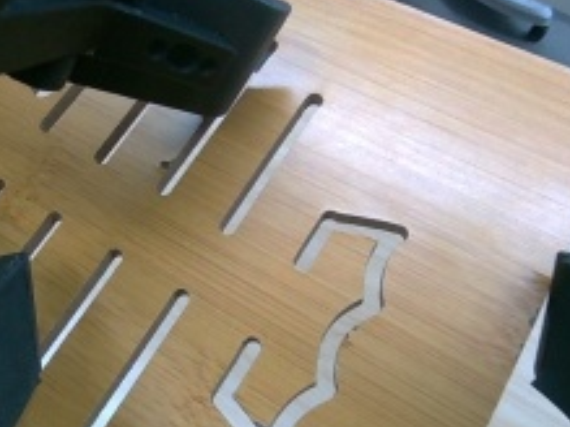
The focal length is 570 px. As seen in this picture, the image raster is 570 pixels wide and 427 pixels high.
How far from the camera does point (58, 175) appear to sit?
10.3 cm

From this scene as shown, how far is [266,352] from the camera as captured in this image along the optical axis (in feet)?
0.293

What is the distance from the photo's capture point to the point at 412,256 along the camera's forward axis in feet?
0.308

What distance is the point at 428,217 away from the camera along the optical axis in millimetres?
96

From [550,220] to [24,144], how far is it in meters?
0.095

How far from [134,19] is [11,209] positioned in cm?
4.5

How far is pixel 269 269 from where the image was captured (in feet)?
0.310

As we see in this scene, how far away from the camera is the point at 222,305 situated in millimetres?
92

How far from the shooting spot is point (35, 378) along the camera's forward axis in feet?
0.266

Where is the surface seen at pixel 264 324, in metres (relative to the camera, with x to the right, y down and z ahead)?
(-0.003, 0.018, 0.091)

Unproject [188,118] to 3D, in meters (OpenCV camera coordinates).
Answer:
(-0.018, -0.018, 0.107)

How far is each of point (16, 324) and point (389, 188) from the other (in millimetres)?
63

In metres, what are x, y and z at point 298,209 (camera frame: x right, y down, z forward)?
(0.002, -0.001, 0.098)

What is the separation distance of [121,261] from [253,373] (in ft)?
0.099

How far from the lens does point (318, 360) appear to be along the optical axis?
0.088 meters

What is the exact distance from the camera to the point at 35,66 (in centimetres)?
7.0

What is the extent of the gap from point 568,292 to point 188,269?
5.8 cm

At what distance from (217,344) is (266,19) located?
2.18 inches
